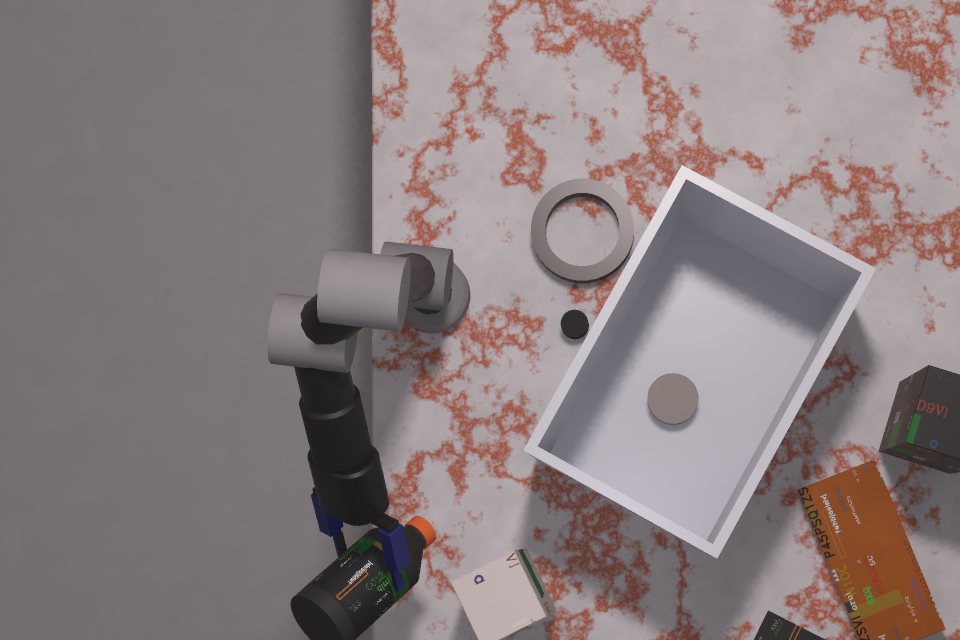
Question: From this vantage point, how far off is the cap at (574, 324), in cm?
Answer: The distance between the lens and the cap at (574, 324) is 198 centimetres.

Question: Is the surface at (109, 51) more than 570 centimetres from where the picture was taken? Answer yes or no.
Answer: No.

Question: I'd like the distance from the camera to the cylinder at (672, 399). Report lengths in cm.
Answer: As far as I can tell, the cylinder at (672, 399) is 197 centimetres from the camera.

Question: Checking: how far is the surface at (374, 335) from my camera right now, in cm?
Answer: The surface at (374, 335) has a depth from the camera of 202 centimetres.

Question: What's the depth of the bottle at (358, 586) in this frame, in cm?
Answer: The bottle at (358, 586) has a depth from the camera of 176 centimetres.

